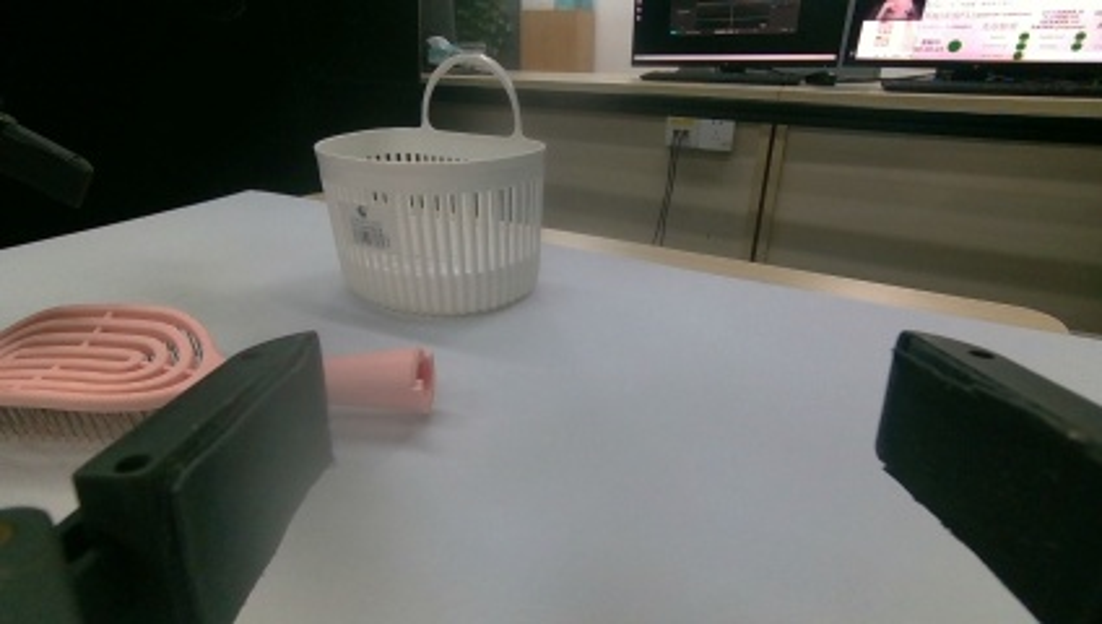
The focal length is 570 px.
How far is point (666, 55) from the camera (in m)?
1.754
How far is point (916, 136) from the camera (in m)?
1.254
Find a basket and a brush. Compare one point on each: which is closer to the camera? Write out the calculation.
Basket: at (432, 219), depth ≈ 33.2 cm
Brush: at (105, 354), depth ≈ 25.6 cm
Compare the depths: 25.6 < 33.2
Closer to the camera: brush
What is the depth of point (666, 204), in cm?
154.7
